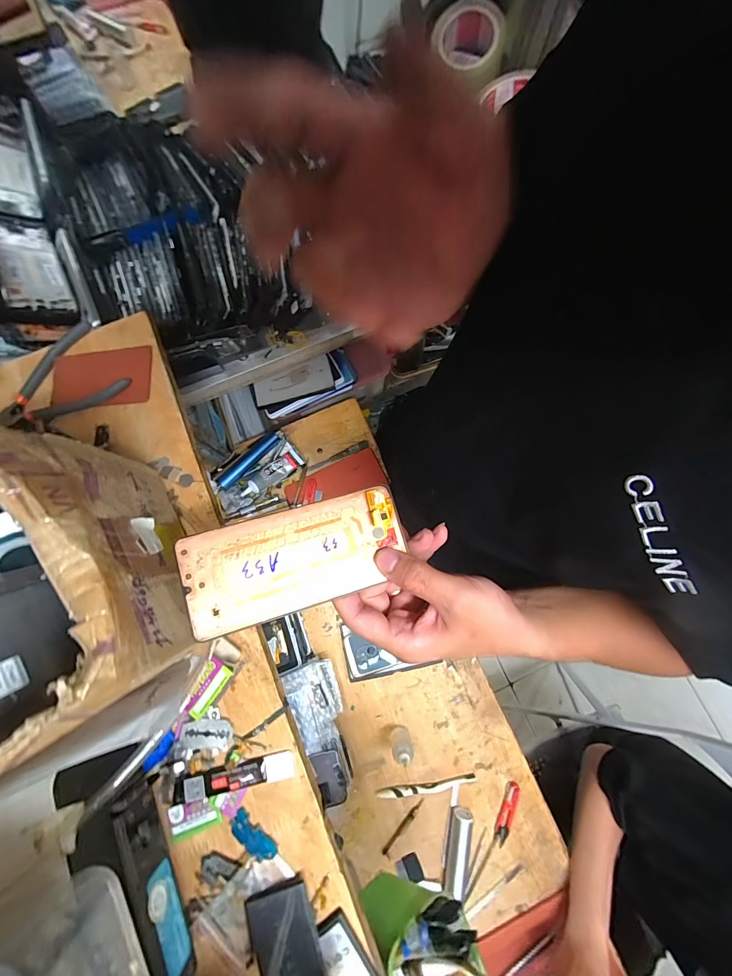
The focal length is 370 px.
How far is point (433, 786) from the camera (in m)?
0.648
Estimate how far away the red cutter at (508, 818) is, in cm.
64.1
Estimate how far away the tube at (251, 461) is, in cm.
75.1
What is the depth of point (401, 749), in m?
0.615
